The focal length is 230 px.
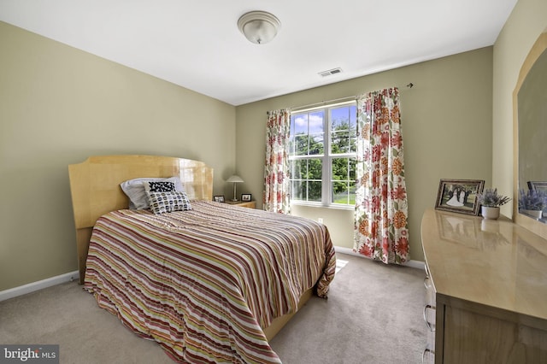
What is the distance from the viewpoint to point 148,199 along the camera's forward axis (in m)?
2.77

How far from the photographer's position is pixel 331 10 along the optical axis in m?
1.95

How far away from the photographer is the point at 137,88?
10.2 ft

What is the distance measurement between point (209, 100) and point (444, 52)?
11.3ft

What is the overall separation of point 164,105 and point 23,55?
1.44 metres

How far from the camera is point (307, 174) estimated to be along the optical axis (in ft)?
12.7

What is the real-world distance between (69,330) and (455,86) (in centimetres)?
437

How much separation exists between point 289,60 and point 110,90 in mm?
2277

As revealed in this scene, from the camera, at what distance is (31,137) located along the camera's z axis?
232cm

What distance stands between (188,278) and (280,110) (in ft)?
10.5

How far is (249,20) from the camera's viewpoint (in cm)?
202

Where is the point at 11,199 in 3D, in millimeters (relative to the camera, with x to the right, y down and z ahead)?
(-2547, 170, 2213)

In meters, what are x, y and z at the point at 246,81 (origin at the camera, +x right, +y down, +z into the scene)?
(-0.41, -1.52, 3.45)

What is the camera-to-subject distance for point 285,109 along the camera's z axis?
3898 mm

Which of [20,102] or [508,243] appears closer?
[508,243]

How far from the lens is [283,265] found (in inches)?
63.5

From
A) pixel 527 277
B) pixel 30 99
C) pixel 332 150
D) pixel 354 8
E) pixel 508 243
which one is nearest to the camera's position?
pixel 527 277

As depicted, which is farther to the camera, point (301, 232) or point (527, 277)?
point (301, 232)

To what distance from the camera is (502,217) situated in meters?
1.74

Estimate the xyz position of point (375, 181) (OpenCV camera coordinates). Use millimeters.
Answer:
(1368, -6, 3049)

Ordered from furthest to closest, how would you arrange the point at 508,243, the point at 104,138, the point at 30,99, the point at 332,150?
the point at 332,150 > the point at 104,138 > the point at 30,99 > the point at 508,243

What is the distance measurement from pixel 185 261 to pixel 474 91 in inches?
133

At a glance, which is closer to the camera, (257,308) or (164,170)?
(257,308)
